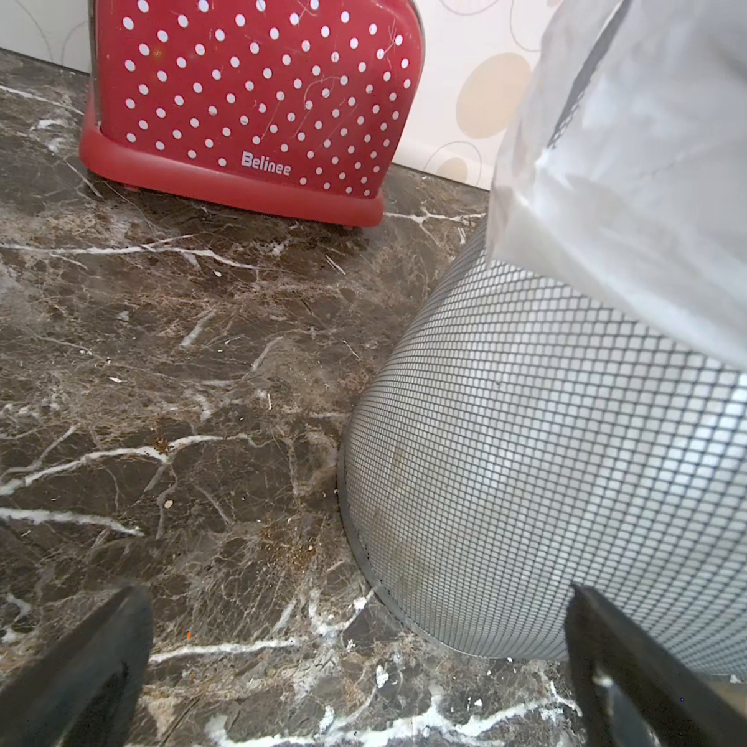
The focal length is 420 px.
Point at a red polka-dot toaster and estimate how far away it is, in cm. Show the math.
Position in the image: (249, 99)
Edges: (90, 90), (407, 114)
Size in pixels = sqrt((407 - 90)^2 + (114 - 90)^2) = 318 px
Physical size ≈ 24.9 cm
Distance = focal length * physical size / size in pixels = 420 * 24.9 / 318 = 32.9 cm
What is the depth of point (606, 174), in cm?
10.0
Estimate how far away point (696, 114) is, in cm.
8.0
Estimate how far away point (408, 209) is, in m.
0.522
